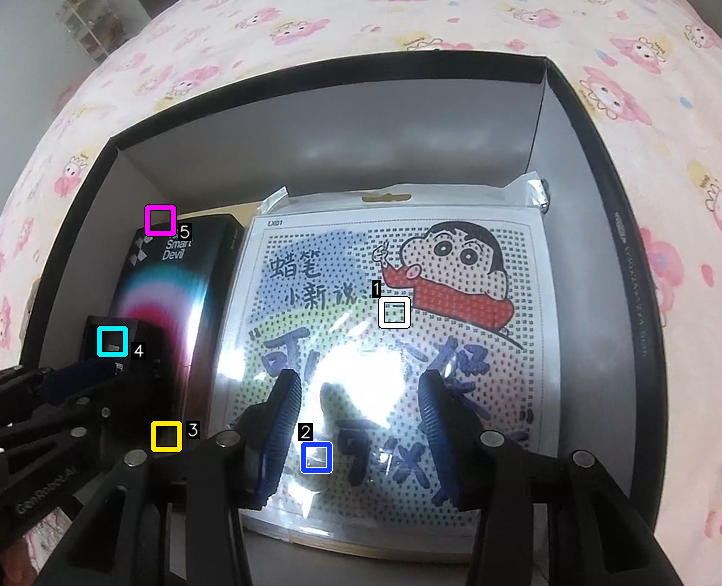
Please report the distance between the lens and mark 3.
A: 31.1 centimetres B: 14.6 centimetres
B
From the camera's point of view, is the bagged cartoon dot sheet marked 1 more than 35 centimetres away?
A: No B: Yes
A
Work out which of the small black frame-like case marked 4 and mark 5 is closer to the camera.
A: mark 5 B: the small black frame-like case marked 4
B
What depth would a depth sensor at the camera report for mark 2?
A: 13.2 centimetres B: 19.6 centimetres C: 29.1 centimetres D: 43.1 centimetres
A
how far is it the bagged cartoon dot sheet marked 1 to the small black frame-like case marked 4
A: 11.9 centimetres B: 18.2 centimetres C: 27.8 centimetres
B
